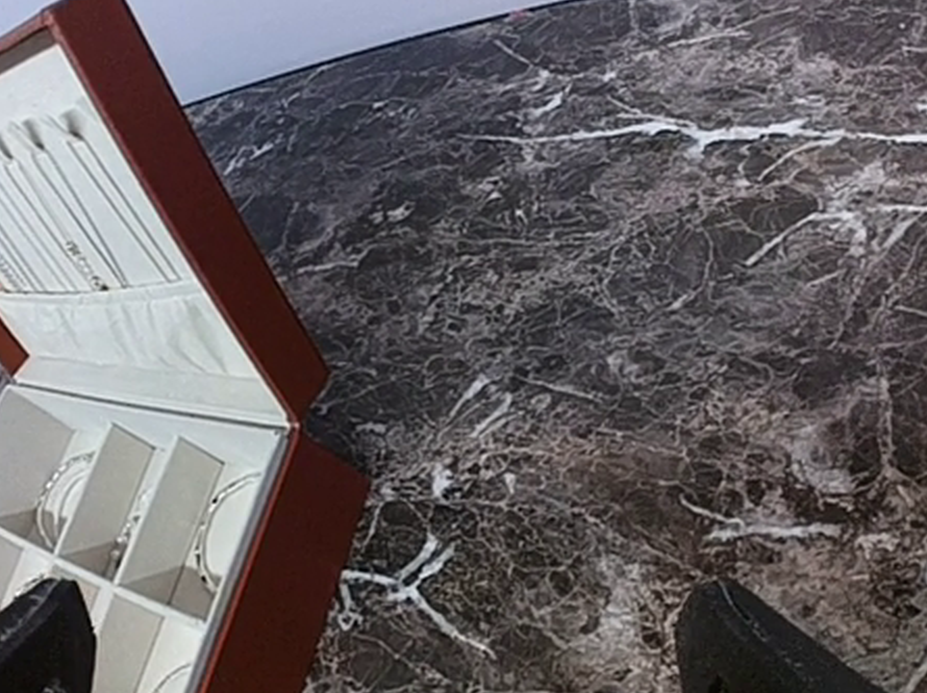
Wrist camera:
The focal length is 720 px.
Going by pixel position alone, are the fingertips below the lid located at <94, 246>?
Yes.
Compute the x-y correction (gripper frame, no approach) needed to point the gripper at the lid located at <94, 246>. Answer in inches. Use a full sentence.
To line the gripper up with the lid located at <94, 246> in its own frame, it should move 4.8 in to the left and 1.1 in down.
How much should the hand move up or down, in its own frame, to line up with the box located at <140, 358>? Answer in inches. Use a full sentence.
The TCP, moving up or down in the gripper's own frame to center on the box located at <140, 358>, needs to go 3.4 in down.
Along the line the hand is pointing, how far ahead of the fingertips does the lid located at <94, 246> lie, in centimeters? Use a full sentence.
Moving straight along its axis, the tool tip reaches the level of the lid located at <94, 246> after 19.7 cm.
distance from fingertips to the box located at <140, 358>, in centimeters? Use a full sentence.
The Euclidean distance from the gripper fingertips to the box located at <140, 358> is 25.0 cm.
